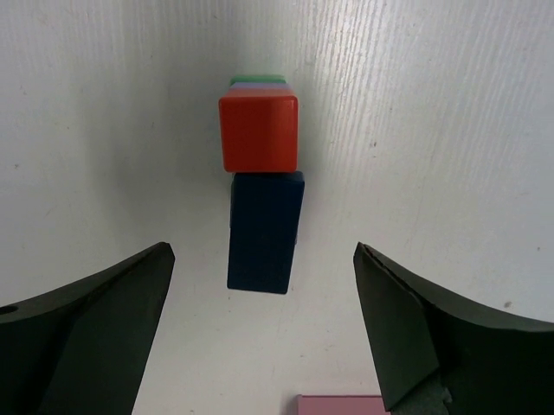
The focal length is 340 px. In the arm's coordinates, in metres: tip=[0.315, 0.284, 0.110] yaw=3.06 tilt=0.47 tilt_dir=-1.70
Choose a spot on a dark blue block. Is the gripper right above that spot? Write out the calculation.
Dark blue block: pixel (266, 199)
Going straight down, the gripper lands at: (263, 245)
Offset right in the picture: about 0.001 m
Offset up in the picture: about 0.022 m
Picture right, in the arm's axes = (cos(yaw), sin(yaw)) = (cos(3.06), sin(3.06)) = (-0.997, 0.082)
Picture up, in the arm's axes = (-sin(yaw), cos(yaw)) = (-0.082, -0.997)
Move = offset right * picture right + offset up * picture up = 0.001 * (-0.997, 0.082) + 0.022 * (-0.082, -0.997) = (-0.003, -0.022) m
Goal = tip + move = (0.315, 0.284) + (-0.003, -0.022) = (0.312, 0.262) m
Distance to move = sqrt((-0.003)^2 + (-0.022)^2) = 0.022 m
Lined up (within 0.02 m)? 0.022 >= 0.02, so no
